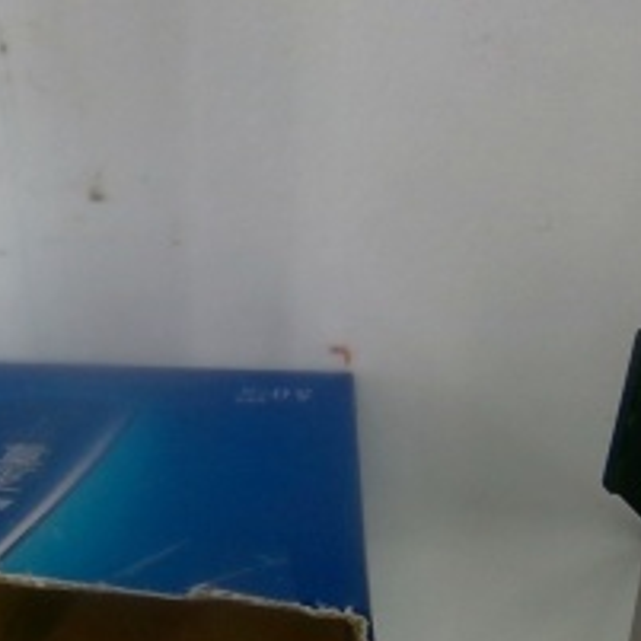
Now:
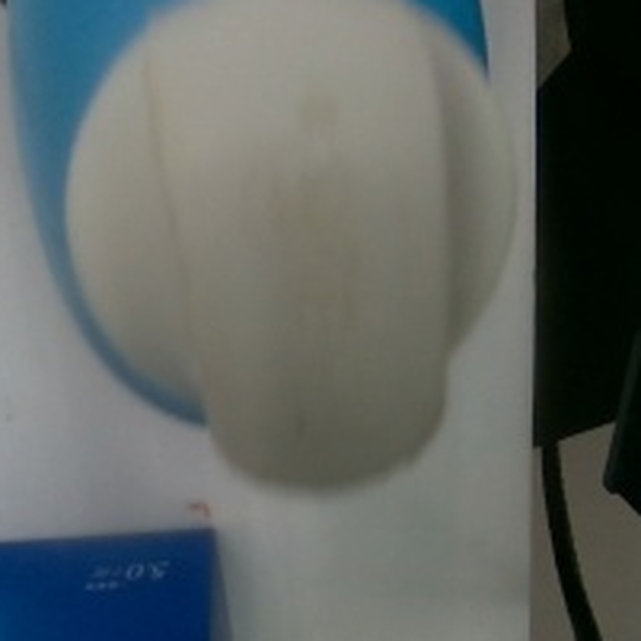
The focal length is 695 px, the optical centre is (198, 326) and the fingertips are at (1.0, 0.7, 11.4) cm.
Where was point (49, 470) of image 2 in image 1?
[205, 298]
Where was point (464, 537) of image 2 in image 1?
[591, 423]
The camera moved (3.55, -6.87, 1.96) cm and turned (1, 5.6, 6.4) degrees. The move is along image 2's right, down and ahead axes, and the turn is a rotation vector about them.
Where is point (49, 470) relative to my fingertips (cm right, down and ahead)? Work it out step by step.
In image 1: (205, 298)
Lens distortion: small
Corrected for the turn = (205, 298) rotated by (-1, -5.6, -6.4) degrees = (135, 313)
Shift in y = 313 - 470 = -157 px
Pixels from centre = 313 - 326 = -13 px
Depth = (focal length × move down - pixels from centre × move ahead) / shift = (695 × (-6.87) - (-13) × 1.96) / (-157) = (-4774.65 - (-25.48)) / (-157) = -4749.17 / (-157) = 30.2 cm
Right of the camera = (x - centre x) × depth / focal length = (49 - 198) × 30.2 / 695 = -6.5 cm
Down from the camera = (y - centre y) × depth / focal length = (470 - 326) × 30.2 / 695 = 6.3 cm
From the fingertips = (right, down, depth) - fingertips = (-6.5, 6.3, 30.2) - (1.0, 0.7, 11.4) = (-7.5, 5.6, 18.8) cm
Between the fingers? no
